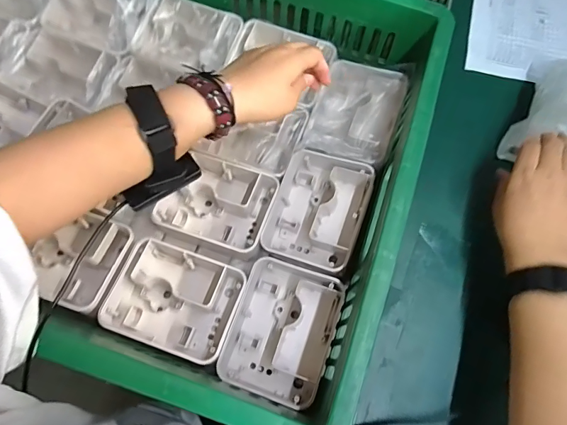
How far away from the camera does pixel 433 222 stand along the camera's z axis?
17.17 inches

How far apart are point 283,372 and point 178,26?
44.3 centimetres

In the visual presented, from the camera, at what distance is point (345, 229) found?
456mm

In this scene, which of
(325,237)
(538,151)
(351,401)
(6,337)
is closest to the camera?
(6,337)

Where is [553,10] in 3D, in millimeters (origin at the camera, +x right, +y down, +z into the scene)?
(361, -270, 527)

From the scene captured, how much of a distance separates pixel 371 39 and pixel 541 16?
0.784ft

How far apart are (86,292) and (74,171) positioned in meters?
0.20

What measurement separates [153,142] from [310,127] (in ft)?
0.73

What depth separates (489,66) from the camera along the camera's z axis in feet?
1.64

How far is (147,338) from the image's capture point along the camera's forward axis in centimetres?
40.7

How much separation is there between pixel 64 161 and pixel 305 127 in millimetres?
276

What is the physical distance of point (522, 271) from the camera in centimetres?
33.6

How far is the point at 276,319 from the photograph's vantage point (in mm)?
427

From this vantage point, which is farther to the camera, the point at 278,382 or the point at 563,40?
the point at 563,40

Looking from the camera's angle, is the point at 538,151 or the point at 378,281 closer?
the point at 378,281

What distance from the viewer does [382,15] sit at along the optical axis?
0.47m

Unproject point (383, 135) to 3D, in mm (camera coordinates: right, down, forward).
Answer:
(116, -90, 461)

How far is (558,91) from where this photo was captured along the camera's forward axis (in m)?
0.39

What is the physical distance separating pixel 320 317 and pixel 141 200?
0.22 metres

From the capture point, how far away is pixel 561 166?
0.36 meters

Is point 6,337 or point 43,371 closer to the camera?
point 6,337

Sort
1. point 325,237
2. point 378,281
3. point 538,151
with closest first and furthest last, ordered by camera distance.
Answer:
1. point 378,281
2. point 538,151
3. point 325,237

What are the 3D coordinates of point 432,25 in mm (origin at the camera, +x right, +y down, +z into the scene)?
(170, -213, 449)
